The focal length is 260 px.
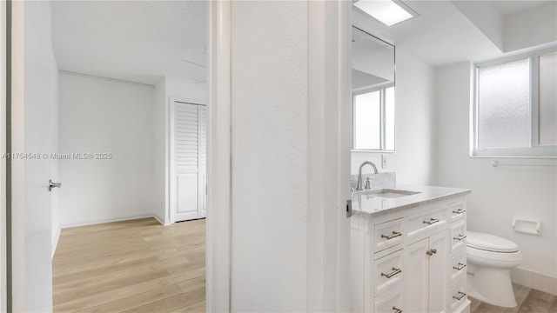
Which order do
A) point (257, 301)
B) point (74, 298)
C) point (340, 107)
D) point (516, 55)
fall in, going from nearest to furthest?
point (340, 107), point (257, 301), point (74, 298), point (516, 55)

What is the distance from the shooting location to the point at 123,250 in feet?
9.45

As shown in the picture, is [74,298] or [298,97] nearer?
[298,97]

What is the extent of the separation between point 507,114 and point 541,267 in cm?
139

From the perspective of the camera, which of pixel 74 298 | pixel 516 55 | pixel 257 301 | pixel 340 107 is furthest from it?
pixel 516 55

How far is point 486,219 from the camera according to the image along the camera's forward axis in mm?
2551

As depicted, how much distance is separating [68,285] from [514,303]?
3537mm

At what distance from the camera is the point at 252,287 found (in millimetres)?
1102

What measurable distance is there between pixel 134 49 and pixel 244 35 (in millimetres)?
2335

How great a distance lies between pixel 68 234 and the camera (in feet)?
11.2

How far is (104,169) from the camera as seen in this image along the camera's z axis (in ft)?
13.0

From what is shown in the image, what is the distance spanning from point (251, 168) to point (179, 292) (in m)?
1.55

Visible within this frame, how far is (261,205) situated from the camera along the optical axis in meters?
1.05

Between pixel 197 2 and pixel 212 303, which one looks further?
pixel 197 2

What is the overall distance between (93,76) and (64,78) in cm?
34

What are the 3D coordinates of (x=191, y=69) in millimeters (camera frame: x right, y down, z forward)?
(-1175, -1175, 3533)

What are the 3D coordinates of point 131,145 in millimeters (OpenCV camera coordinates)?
(-2346, -174, 4168)

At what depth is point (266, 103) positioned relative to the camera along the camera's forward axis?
1023mm

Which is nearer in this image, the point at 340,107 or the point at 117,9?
the point at 340,107

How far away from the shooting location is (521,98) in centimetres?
243

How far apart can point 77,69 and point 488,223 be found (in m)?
5.19

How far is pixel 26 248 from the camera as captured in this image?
888mm

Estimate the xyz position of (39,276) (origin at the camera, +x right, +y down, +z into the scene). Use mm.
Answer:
(-1008, 508, 1099)
